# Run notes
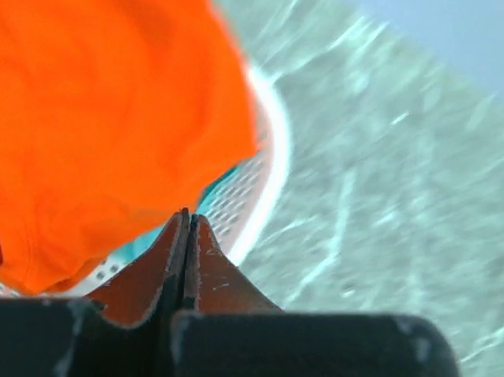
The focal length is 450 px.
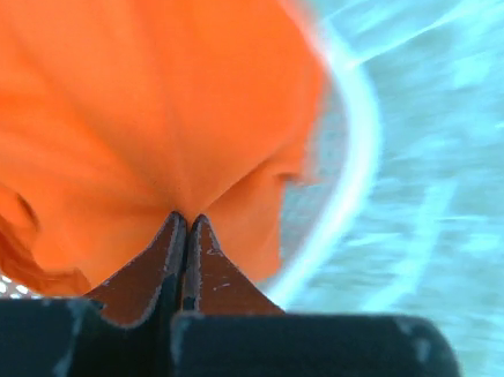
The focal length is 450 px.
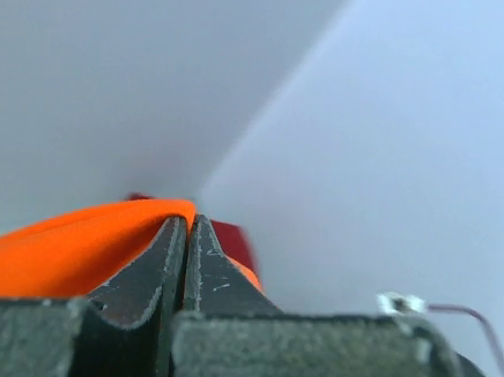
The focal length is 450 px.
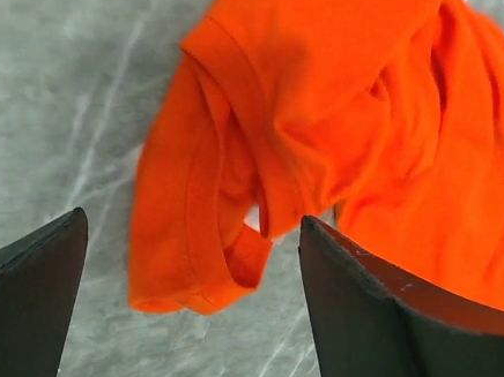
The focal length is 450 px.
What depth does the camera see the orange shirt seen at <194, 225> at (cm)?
25
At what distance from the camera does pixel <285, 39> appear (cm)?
22
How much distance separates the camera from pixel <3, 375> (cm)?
9
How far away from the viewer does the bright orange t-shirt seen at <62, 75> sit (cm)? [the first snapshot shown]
29
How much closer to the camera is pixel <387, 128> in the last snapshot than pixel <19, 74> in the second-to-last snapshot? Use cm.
29
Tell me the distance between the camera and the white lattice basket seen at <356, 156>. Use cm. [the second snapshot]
27
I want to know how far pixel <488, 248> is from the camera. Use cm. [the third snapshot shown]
78
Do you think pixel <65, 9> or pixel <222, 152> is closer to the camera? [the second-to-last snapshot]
pixel <65, 9>
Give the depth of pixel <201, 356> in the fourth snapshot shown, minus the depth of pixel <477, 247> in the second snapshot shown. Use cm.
-8
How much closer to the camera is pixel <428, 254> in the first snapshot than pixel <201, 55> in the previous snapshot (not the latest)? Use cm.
20
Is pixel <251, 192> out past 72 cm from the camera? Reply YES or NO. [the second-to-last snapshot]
YES
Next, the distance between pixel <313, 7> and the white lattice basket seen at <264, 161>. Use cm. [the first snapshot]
21
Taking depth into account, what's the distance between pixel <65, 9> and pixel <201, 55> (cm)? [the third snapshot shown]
26
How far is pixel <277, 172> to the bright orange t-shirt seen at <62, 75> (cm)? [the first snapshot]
17
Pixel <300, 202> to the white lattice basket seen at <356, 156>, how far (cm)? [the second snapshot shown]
4
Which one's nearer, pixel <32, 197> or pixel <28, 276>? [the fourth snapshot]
pixel <28, 276>
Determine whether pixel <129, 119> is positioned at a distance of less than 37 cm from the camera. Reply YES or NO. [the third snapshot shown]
NO
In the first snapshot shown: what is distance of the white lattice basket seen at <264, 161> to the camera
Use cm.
36
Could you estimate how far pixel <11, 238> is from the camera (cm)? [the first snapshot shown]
30
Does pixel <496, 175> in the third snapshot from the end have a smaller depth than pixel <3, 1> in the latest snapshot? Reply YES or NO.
NO
